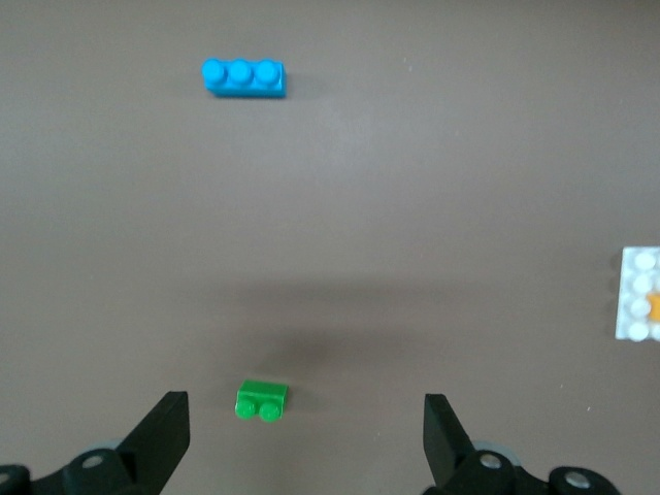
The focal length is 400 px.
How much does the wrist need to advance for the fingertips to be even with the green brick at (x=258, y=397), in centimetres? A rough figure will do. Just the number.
35
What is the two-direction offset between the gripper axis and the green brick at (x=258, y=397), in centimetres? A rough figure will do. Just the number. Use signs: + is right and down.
(-9, 16)
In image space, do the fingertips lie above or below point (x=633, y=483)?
above
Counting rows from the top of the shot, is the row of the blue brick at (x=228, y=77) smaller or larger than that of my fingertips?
smaller
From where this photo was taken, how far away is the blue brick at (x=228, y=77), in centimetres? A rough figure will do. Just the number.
47
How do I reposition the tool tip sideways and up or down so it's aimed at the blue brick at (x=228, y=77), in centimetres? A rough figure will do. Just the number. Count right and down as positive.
(-11, -24)
